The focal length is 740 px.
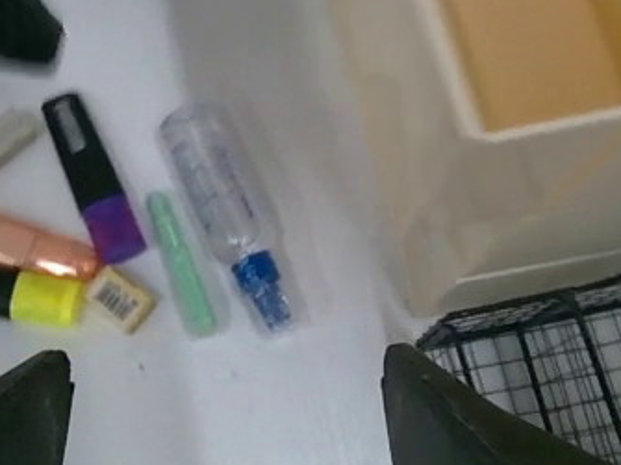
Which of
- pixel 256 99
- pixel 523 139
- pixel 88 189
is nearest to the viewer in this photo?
pixel 523 139

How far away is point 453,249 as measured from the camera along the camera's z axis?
0.327 meters

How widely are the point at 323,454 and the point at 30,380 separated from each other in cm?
27.3

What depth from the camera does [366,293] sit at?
40.3 centimetres

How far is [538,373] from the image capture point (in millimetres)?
396

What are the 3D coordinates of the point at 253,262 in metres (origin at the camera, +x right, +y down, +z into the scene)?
(-0.030, 0.015, 0.376)

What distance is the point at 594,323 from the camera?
16.12 inches

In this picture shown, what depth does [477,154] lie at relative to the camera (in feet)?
0.600

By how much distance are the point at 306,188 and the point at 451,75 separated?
0.251 m

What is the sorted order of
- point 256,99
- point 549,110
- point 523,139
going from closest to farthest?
point 523,139, point 549,110, point 256,99

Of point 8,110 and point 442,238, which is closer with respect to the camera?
point 442,238

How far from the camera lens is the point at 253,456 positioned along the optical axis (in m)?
0.368

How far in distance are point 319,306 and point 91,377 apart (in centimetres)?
12.6

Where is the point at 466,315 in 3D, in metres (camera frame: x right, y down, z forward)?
(0.072, 0.039, 0.349)

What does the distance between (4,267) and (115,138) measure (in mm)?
97

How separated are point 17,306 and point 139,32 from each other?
7.14 inches

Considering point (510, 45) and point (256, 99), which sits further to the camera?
point (256, 99)

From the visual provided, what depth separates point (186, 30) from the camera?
44.3 centimetres

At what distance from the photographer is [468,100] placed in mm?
170

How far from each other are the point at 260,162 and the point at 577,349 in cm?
20.1

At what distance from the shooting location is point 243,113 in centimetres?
42.9

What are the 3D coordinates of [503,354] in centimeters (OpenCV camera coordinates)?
(10.2, 6.6, 39.7)

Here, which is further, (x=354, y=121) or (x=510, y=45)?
(x=354, y=121)
